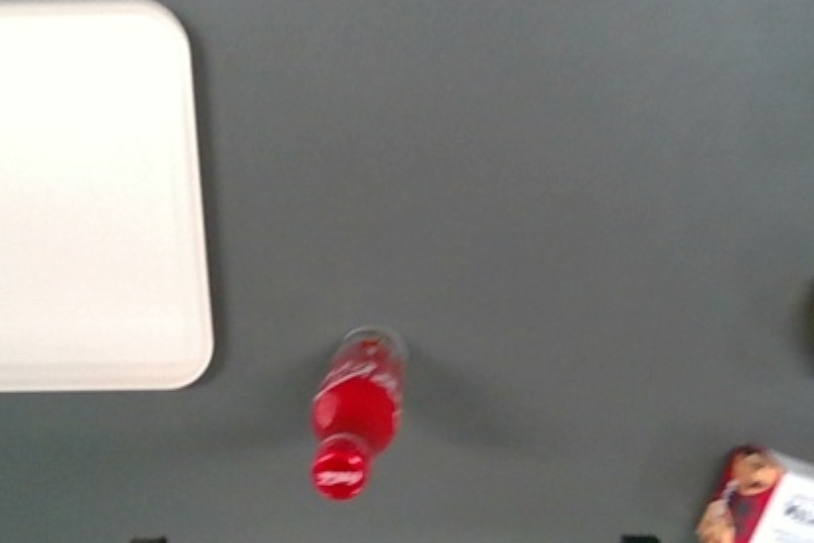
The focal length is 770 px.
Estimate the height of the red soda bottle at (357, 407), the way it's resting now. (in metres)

0.18

